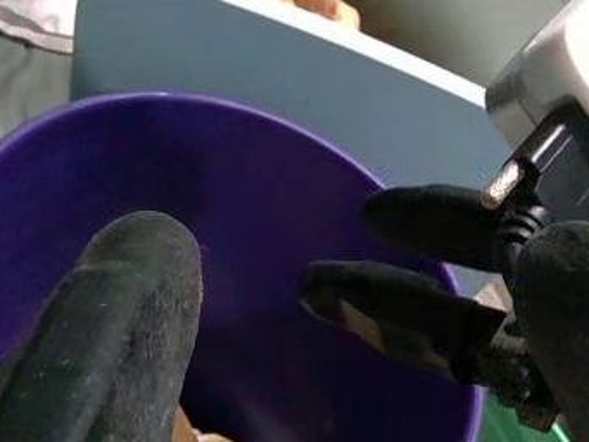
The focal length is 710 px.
Input: If I'm looking through this camera, how far away is point x=87, y=289? Report lengths in inches. A rough figure will do.
Output: Maybe 3 inches.
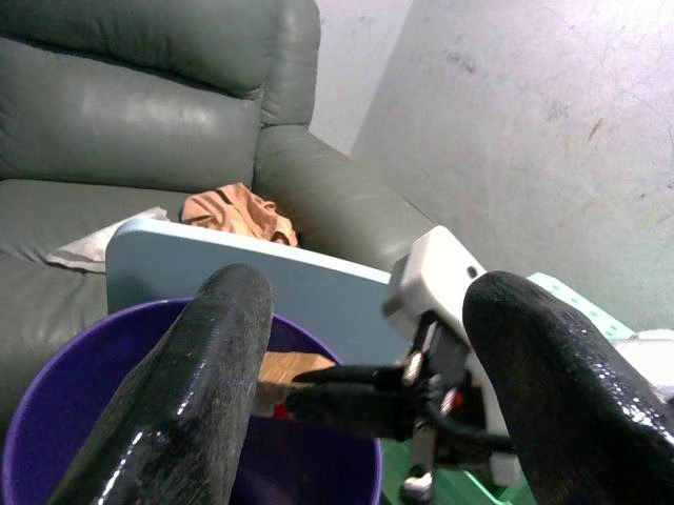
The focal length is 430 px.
Input: If I'm looking through this camera, how far away is point x=556, y=125? Report lengths in inches. A rough figure will do.
Output: Maybe 39 inches.
